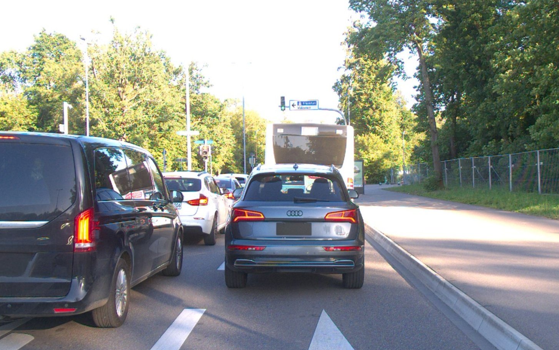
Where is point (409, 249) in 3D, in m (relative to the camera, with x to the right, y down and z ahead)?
(2.38, 1.30, 11.28)

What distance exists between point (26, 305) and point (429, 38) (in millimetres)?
34965

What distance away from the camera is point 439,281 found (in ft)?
27.2

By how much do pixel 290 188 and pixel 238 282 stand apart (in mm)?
1449

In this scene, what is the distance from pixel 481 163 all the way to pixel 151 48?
125 ft

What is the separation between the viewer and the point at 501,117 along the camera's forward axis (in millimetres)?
34498

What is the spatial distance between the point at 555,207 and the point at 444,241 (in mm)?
7779

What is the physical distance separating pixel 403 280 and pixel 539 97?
27.9 metres

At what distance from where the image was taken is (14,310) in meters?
5.29

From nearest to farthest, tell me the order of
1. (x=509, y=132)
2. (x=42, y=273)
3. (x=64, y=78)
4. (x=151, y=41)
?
(x=42, y=273)
(x=509, y=132)
(x=151, y=41)
(x=64, y=78)

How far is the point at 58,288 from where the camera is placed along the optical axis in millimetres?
5440

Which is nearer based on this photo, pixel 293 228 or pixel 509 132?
pixel 293 228

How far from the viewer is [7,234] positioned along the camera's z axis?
5425mm

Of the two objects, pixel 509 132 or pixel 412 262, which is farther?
pixel 509 132

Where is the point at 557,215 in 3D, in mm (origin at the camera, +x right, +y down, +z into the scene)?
(7730, 1086, 16903)

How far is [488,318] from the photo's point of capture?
20.2 feet

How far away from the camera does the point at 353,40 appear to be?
4246 cm

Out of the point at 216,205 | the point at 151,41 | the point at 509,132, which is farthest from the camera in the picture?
the point at 151,41

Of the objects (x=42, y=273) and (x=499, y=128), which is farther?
(x=499, y=128)

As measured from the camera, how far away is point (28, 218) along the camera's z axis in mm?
5454

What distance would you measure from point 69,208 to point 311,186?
3.17m

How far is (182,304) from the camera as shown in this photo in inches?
295

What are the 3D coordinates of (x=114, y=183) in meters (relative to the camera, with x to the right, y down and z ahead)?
(-1.61, 0.07, 6.18)
